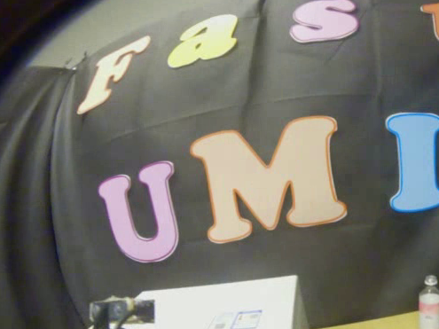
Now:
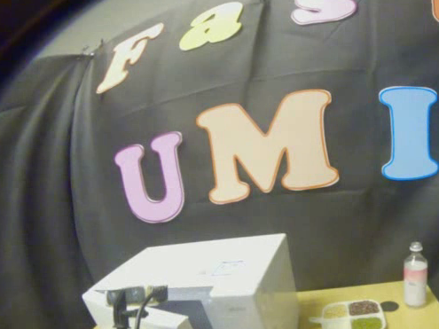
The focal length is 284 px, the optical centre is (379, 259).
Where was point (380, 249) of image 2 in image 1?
[389, 282]
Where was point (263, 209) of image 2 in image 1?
[267, 248]
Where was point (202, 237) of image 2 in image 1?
[202, 279]
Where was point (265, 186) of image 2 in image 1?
[269, 223]
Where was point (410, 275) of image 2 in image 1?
[426, 309]
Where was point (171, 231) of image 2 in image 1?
[166, 272]
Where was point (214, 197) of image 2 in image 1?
[212, 235]
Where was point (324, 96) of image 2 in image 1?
[329, 123]
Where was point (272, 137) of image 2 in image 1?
[275, 169]
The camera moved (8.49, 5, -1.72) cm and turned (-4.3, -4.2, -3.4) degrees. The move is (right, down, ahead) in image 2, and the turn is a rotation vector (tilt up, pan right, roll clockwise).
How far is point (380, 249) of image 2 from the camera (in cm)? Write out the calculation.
Match in image 1: (389, 282)
Lens distortion: small
Corrected for the turn = (389, 282) rotated by (4.3, 4.2, 3.4) degrees = (409, 262)
Disparity in x = 409 - 380 = 29 px
Pixels from centre = 409 - 379 = 30 px
Depth = (focal length * move right - pixels from centre * move ahead) / disparity = (284 * 8.49 - 30 * (-1.72)) / 29 = (2411.16 - (-51.6)) / 29 = 2462.76 / 29 = 84.9 cm
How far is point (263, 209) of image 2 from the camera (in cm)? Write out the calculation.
Match in image 1: (267, 248)
Lens distortion: too large to triangulate
Estimated depth ≈ 71.9 cm
